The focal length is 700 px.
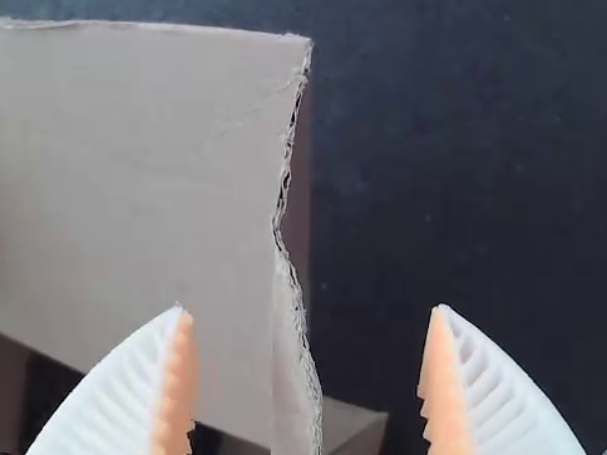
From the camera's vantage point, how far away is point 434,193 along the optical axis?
11.35 inches

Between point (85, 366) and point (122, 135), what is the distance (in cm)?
9.4

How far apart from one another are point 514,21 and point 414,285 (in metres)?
0.125

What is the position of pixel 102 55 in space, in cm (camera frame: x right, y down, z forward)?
(-4.9, -4.2, 16.0)

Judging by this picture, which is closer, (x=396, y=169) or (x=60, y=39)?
(x=60, y=39)

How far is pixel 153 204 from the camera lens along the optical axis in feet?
0.576

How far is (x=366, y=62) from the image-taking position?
1.000 ft

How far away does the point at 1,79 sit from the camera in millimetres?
180

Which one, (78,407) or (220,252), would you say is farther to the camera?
(220,252)

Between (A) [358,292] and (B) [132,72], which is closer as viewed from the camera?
(B) [132,72]

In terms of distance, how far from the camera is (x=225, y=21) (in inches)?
13.07

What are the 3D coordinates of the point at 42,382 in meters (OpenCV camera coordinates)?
(-0.130, 0.078, 0.315)

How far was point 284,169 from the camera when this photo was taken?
153 millimetres

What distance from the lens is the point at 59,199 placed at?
0.629ft

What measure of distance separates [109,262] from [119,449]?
97mm

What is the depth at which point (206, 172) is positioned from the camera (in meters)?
0.163

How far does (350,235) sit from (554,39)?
4.99 inches
